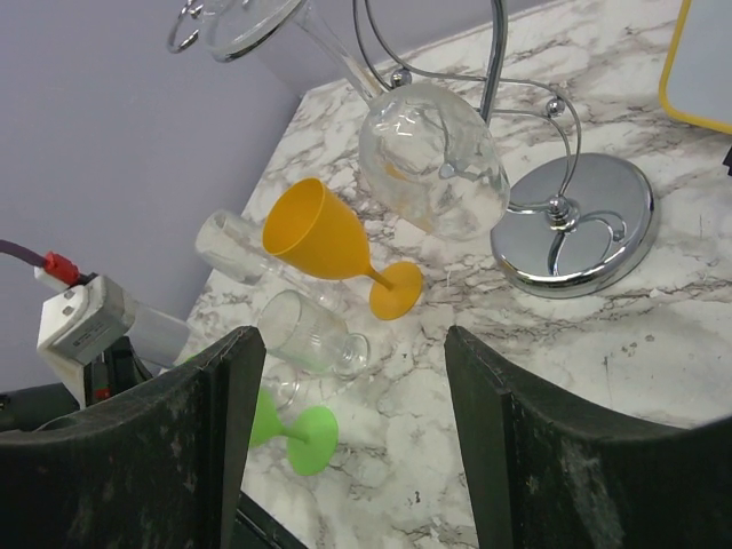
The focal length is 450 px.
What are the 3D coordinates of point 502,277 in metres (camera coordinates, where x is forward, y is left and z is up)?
(0.441, -0.131, 0.000)

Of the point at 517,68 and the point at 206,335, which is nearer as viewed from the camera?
the point at 517,68

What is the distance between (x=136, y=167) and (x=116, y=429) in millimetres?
844

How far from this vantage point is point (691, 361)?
0.31 metres

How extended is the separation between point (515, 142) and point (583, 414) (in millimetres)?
492

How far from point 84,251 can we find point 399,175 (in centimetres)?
72.0

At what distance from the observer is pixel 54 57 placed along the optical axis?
27.45 inches

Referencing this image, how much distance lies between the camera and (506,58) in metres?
0.59

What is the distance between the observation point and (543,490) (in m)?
0.07

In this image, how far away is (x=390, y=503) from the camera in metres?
0.41

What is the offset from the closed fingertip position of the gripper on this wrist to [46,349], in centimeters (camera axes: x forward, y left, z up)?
(9.7, 17.4, -2.0)

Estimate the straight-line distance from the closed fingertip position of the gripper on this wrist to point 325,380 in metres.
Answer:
0.40

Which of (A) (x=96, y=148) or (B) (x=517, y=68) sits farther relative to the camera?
(A) (x=96, y=148)

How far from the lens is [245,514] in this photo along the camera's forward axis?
1.683 ft

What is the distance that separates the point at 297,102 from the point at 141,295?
0.54m

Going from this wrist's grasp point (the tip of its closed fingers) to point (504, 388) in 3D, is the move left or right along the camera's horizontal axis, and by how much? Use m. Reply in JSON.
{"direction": "right", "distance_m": 0.033}

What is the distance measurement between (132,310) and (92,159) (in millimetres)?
599

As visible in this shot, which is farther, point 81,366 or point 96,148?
point 96,148

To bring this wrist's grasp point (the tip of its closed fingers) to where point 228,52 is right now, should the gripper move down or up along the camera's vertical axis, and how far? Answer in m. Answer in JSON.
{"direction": "up", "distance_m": 0.101}

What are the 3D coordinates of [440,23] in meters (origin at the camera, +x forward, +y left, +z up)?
(0.703, -0.113, 0.402)

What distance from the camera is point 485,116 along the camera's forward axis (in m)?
0.31

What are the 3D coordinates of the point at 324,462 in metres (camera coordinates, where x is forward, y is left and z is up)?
(0.475, 0.048, -0.196)

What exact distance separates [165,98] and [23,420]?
70.0 cm

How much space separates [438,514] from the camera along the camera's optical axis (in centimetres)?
37.4

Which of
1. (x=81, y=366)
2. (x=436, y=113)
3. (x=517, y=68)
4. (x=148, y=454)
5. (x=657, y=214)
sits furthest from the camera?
(x=517, y=68)

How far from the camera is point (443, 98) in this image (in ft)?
0.71

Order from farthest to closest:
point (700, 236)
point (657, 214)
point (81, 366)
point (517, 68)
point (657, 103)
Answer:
point (517, 68) > point (657, 103) > point (657, 214) > point (700, 236) > point (81, 366)
